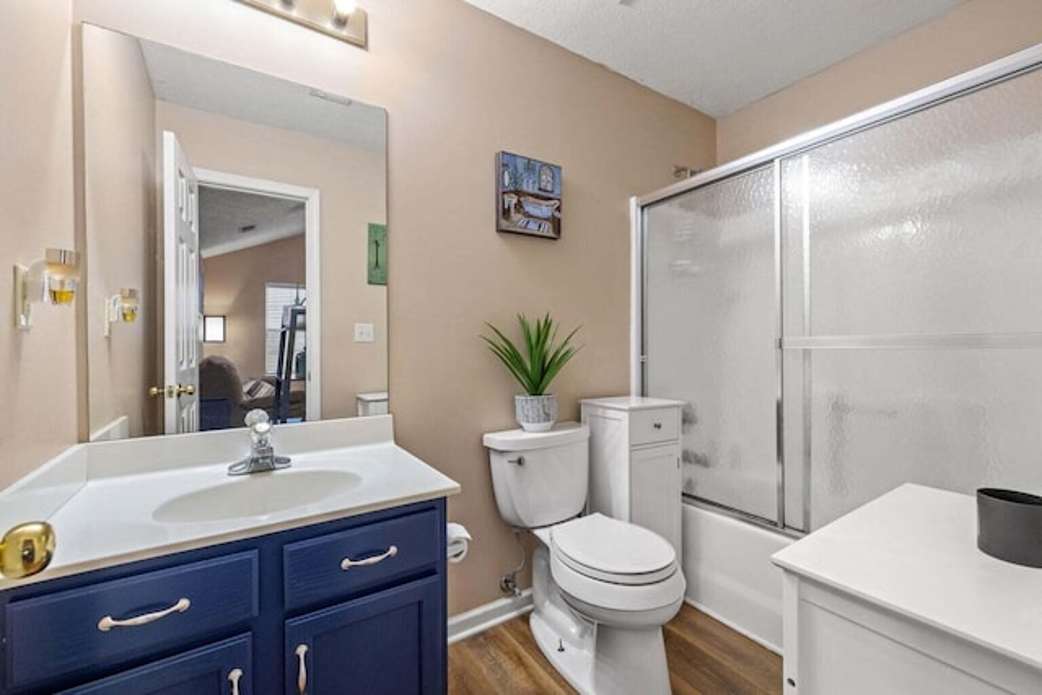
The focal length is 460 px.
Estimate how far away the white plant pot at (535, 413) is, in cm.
179.0
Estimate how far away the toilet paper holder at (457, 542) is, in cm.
133.0
